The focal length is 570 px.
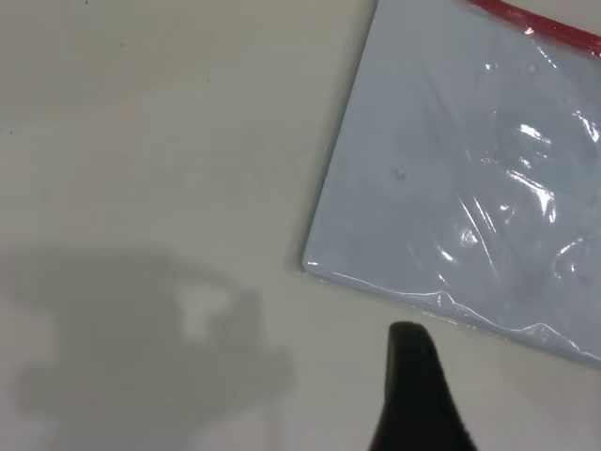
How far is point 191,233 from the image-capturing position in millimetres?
355

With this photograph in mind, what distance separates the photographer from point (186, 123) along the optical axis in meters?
0.364

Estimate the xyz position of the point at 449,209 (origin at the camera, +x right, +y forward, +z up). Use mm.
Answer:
(100, 405, 16)

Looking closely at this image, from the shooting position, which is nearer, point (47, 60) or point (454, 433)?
point (454, 433)

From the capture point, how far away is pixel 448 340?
396mm

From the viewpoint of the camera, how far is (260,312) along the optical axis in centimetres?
36.1

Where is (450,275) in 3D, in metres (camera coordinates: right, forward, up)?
(0.099, 0.400, -0.030)

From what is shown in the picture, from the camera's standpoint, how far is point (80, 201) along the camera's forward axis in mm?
340

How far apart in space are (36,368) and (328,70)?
259 millimetres

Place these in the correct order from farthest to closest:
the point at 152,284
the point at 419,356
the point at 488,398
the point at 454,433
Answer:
the point at 488,398, the point at 152,284, the point at 419,356, the point at 454,433

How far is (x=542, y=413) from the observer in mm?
410

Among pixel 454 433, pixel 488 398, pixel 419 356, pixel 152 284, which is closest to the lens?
pixel 454 433

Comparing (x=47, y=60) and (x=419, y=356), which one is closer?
(x=419, y=356)

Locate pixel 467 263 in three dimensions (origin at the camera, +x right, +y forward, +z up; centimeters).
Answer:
(11.2, 40.3, -2.2)

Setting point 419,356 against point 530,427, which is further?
point 530,427

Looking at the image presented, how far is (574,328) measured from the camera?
41.4cm

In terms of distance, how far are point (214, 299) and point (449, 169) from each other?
188mm

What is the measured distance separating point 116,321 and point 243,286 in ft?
0.252

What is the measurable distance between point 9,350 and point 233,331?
123mm

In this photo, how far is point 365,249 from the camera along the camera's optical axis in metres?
0.386

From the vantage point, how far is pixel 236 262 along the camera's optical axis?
361 millimetres

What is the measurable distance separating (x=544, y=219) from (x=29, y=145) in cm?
34.3
